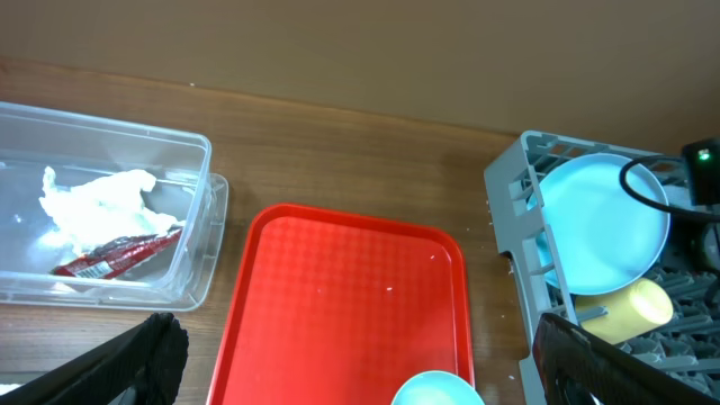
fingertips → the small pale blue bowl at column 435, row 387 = 37.9 cm
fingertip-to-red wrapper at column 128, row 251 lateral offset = left 25.0 cm
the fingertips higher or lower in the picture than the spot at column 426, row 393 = higher
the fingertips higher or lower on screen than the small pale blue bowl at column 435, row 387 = higher
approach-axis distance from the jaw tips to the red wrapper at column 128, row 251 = 25.5 cm
